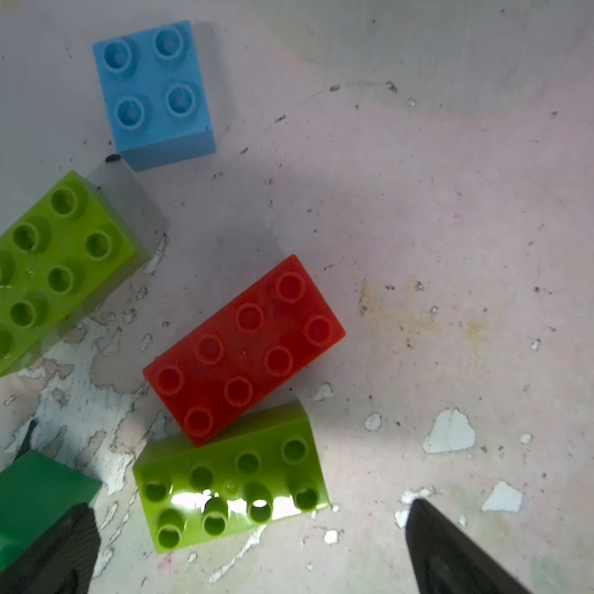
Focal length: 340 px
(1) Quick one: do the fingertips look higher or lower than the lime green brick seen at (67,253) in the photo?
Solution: Lower.
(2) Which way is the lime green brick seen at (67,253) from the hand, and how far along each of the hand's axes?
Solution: Left: 2.3 inches / up: 2.1 inches / forward: 1.7 inches.
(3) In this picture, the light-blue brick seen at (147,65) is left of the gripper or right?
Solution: Left.
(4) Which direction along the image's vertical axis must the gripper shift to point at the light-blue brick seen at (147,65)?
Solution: Up.
